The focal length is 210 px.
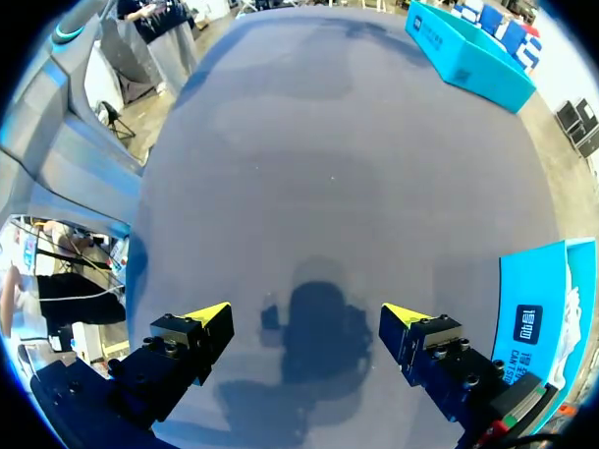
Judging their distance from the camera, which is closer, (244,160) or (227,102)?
(244,160)

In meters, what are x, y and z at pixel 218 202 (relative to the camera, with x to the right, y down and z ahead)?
(-0.117, -0.032, 0.281)

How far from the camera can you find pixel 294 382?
0.209 m

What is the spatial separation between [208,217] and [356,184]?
212mm

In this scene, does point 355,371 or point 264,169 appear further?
point 264,169

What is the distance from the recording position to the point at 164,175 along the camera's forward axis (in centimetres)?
30.9

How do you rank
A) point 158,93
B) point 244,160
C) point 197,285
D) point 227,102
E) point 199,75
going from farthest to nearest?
point 158,93 > point 199,75 > point 227,102 > point 244,160 > point 197,285

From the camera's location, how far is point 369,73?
12.83 inches

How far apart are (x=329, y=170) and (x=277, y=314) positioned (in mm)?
201

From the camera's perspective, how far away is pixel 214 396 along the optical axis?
0.684 ft

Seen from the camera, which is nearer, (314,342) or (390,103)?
(314,342)

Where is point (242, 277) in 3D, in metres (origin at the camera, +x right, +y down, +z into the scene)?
(-0.074, 0.067, 0.251)

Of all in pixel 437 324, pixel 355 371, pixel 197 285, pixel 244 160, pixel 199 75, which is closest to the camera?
pixel 437 324

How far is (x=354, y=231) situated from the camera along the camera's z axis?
0.251 m

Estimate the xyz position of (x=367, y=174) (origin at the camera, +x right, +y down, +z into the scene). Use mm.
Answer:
(93, -70, 268)

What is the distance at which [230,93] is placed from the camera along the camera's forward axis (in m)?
0.344

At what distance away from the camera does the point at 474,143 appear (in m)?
0.265

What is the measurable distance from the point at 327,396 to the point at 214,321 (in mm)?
223

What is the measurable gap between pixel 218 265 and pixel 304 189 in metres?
0.154

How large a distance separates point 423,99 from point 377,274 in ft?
1.144

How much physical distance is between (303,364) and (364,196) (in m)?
0.231

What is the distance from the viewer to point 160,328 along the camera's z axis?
6.4 cm

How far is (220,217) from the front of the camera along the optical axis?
0.275m
